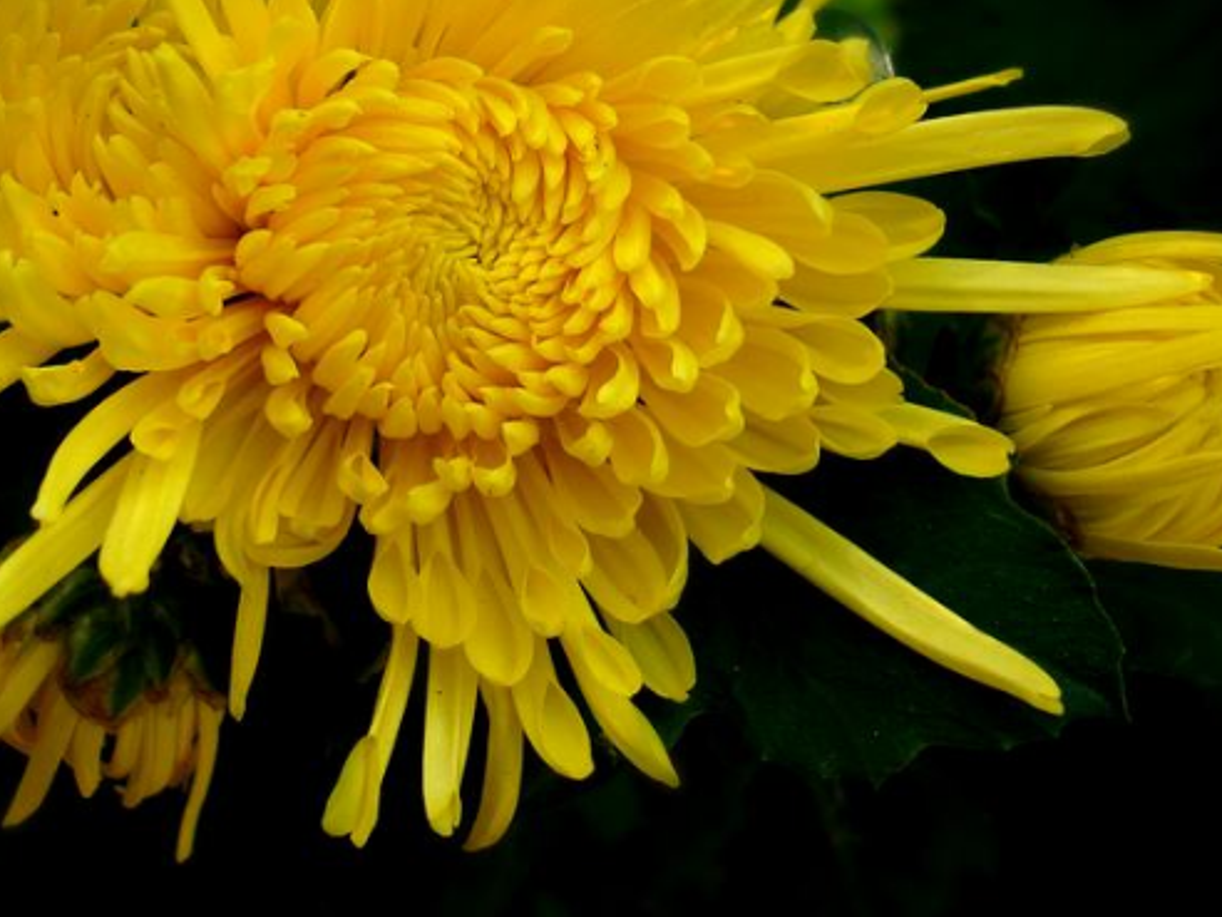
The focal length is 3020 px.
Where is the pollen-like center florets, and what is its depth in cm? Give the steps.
Pixel: (445, 249)
Endpoints: (242, 239), (649, 259)
Span in pixels = sqrt((649 - 242)**2 + (259 - 239)**2) = 407 px
True span ~ 2.7 cm
Depth = focal length * true span / span in pixels = 3020 * 2.7 / 407 = 20.0 cm
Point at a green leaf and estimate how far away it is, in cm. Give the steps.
Pixel: (868, 672)
Endpoints: (699, 657), (1096, 597)
Span in pixels = sqrt((1096 - 699)**2 + (657 - 597)**2) = 402 px
True span ~ 2.7 cm
Depth = focal length * true span / span in pixels = 3020 * 2.7 / 402 = 20.3 cm
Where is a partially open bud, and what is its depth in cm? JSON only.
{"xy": [1200, 398], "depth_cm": 20.3}
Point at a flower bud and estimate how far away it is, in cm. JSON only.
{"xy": [88, 699], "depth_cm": 20.2}
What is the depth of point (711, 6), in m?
0.20
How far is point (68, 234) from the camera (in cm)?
19.1
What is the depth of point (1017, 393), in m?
0.21
